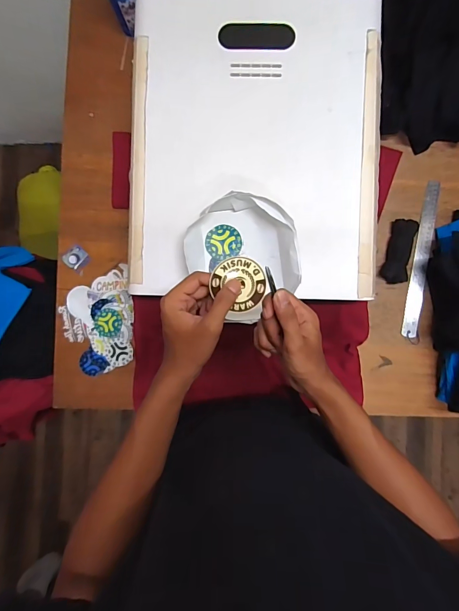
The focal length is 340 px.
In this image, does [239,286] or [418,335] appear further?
[418,335]

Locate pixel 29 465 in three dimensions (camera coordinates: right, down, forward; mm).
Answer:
(-863, 690, 1533)

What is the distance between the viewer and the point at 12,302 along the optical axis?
0.896 m

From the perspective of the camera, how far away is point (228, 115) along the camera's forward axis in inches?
21.38

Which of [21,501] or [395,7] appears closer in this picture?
[395,7]

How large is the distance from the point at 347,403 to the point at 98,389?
0.520 meters

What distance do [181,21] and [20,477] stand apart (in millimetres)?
1779

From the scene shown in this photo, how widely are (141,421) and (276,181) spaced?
0.405 m

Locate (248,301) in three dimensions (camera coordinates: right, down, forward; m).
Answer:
(0.023, -0.005, 0.403)

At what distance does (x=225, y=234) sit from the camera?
0.544 meters

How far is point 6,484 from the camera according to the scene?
1667mm

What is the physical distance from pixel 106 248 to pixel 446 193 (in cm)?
71.7

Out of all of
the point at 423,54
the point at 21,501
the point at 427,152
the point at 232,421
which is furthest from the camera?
the point at 21,501

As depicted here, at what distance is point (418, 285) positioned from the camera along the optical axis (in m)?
0.692

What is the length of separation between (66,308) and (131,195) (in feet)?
0.998

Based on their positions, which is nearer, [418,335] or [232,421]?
[232,421]

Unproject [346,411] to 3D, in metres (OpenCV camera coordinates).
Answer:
(0.140, 0.126, 0.408)

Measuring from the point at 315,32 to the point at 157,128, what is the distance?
29.5 cm

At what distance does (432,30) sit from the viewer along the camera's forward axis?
587mm

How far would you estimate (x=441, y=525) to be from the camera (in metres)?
0.372

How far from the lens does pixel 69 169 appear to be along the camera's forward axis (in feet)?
2.338

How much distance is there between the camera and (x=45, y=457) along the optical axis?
152.6 centimetres

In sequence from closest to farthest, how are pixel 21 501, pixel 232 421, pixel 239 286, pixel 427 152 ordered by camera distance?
pixel 239 286
pixel 232 421
pixel 427 152
pixel 21 501
